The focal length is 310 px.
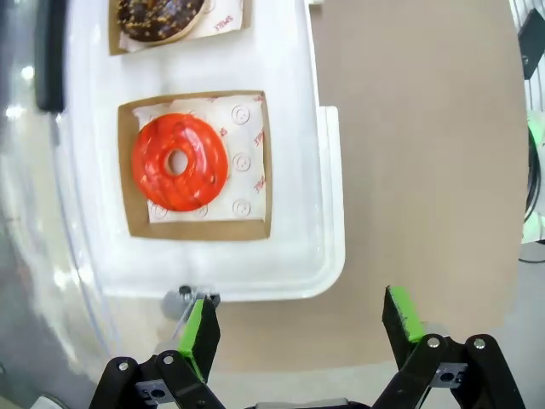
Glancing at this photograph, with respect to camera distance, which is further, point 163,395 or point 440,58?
point 440,58

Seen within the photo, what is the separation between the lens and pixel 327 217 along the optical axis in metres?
0.280

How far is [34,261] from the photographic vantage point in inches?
13.70

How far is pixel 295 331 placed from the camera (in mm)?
344

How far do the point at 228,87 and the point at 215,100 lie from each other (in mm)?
19

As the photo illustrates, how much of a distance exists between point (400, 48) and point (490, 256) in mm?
262

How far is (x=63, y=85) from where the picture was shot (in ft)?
0.334

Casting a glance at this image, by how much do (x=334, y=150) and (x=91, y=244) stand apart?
292 millimetres

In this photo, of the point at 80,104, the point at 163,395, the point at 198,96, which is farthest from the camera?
the point at 80,104

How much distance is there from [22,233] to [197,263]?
0.281 metres

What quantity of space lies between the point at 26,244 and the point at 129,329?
7.74 inches

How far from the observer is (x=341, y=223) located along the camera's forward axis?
278 millimetres

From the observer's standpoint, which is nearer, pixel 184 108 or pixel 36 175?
pixel 184 108

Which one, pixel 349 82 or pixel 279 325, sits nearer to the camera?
pixel 349 82

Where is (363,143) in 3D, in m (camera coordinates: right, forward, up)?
(0.089, 0.287, 0.064)

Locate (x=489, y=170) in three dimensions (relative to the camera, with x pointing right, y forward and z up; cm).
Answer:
(24.3, 28.4, 4.3)

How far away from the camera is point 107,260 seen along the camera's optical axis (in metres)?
0.329

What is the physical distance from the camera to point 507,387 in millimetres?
66

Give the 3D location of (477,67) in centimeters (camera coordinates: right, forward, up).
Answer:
(22.3, 25.7, 15.3)

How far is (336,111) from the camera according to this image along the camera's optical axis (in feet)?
0.836

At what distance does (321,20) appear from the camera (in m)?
0.259

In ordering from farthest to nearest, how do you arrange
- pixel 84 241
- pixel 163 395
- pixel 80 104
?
pixel 84 241 > pixel 80 104 > pixel 163 395

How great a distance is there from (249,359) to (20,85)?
472 millimetres
